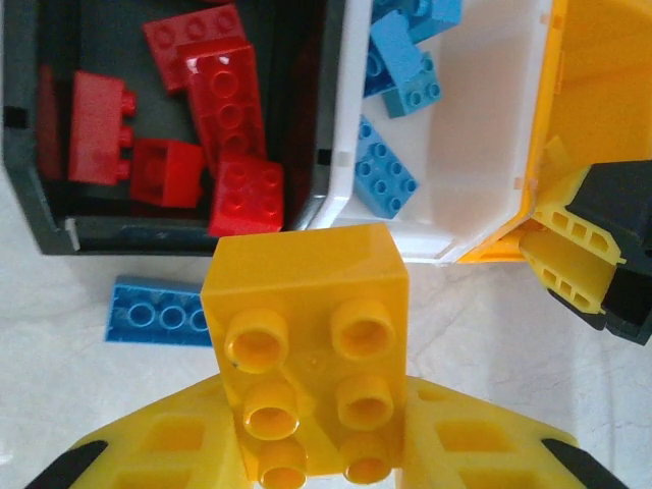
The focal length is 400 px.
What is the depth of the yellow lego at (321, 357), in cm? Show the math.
Real size ≈ 3.1 cm
Endpoints: (220, 367), (405, 350)
Size in pixels = √((405 - 220)² + (367 - 350)²) = 186 px
Distance = focal length × real size / size in pixels = 400 × 3.1 / 186 = 6.7 cm
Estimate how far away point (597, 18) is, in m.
0.258
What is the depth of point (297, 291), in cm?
6.2
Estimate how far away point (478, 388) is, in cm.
35.6
